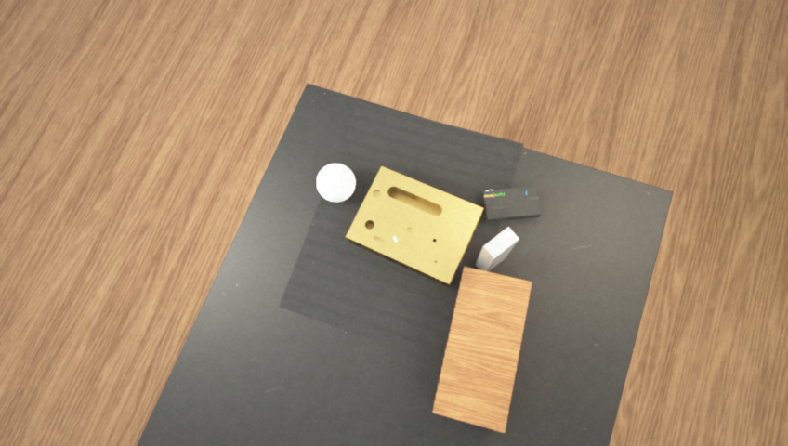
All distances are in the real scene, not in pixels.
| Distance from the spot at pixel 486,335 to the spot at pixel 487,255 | 121 millimeters |
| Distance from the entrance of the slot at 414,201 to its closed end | 29 millimeters |
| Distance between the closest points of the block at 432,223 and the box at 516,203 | 7 millimeters |
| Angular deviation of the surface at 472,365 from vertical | 90 degrees |
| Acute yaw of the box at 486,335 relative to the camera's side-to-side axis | 76 degrees |
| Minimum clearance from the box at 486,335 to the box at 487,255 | 5 millimeters |
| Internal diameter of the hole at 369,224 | 16 millimeters |
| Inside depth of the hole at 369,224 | 23 millimeters |
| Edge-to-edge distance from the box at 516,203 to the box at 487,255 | 47 millimeters |
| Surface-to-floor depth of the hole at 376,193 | 6 millimeters |
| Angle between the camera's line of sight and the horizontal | 74 degrees |
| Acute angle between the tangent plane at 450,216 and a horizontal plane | 0 degrees |
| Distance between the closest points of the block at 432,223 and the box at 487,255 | 24 millimeters |
